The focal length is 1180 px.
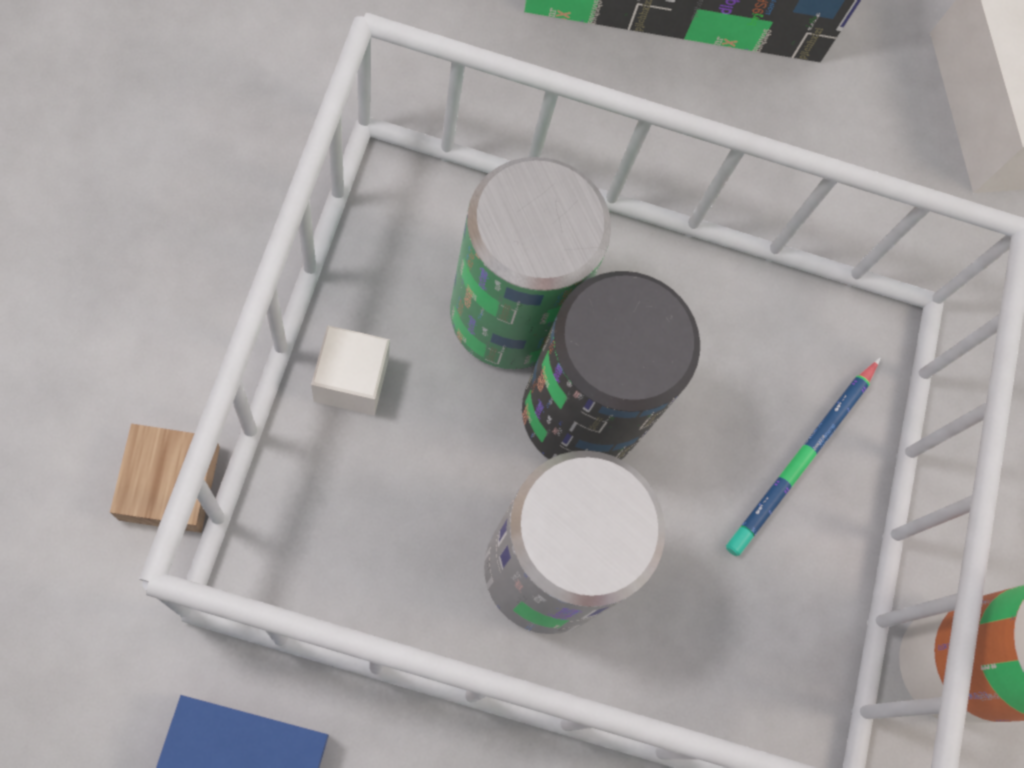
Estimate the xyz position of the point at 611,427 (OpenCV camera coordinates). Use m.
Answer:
(0.045, 0.020, 0.538)

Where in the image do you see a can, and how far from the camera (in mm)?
(610, 365), 513 mm

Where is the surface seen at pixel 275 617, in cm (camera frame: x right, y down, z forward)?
(-9.6, 9.5, 47.7)

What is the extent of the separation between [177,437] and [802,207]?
340 millimetres

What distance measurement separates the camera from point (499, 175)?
0.534m

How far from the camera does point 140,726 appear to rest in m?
0.560

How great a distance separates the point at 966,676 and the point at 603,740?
0.172 meters

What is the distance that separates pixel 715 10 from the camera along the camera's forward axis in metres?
0.683

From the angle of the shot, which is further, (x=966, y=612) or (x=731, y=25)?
(x=731, y=25)

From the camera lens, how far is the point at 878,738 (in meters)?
0.600

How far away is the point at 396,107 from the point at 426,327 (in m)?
0.135

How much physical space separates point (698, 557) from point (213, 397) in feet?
0.875

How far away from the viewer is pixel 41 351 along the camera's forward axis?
60.9 cm

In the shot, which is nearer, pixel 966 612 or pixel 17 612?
pixel 966 612

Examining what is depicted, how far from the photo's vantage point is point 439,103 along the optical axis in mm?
680

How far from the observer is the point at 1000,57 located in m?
0.668

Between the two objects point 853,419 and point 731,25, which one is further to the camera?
point 731,25

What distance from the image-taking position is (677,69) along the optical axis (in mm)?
706
